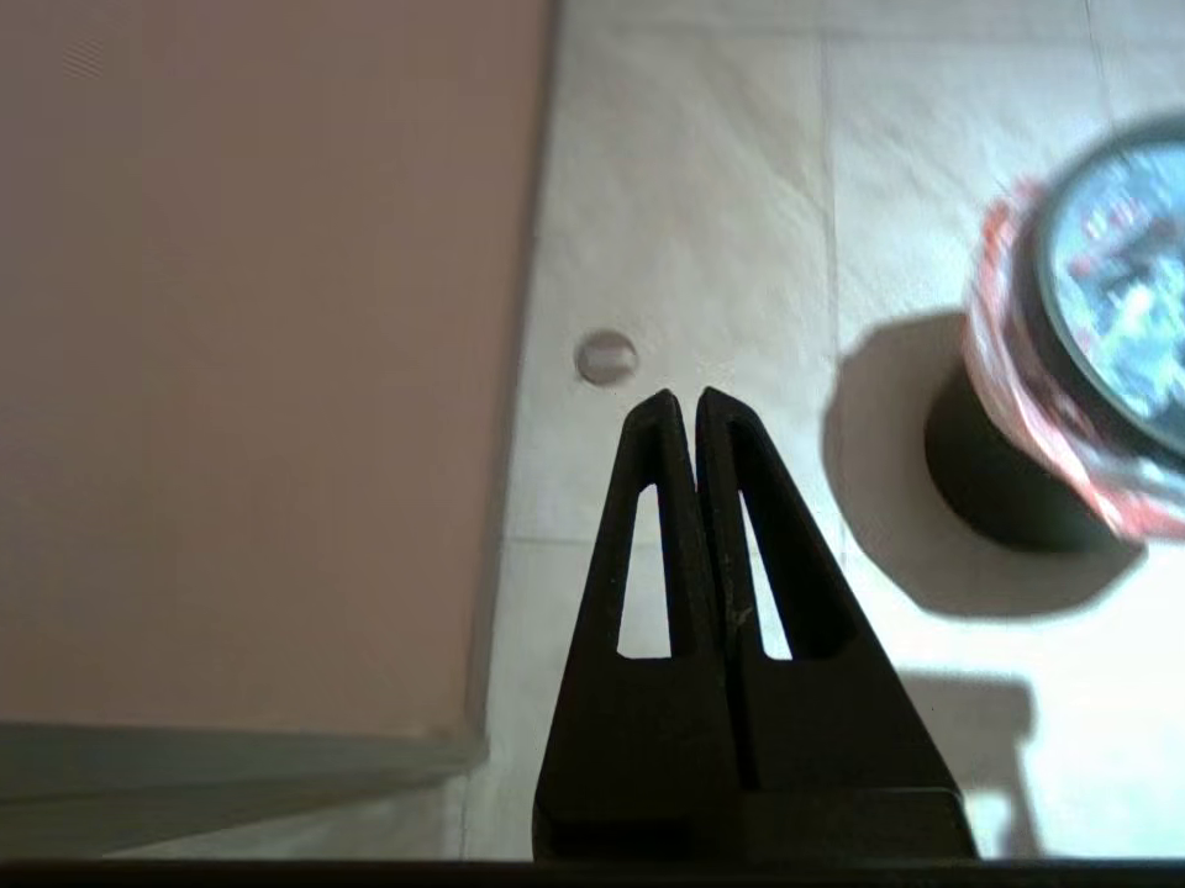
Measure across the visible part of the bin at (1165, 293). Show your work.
True span ≈ 25.1 cm
Opposite edges: (1165, 117), (1165, 534)
Apparent span = 534 − 117 = 417 px
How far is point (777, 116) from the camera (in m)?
0.874
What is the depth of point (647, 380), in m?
0.774
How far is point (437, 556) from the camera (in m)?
0.532
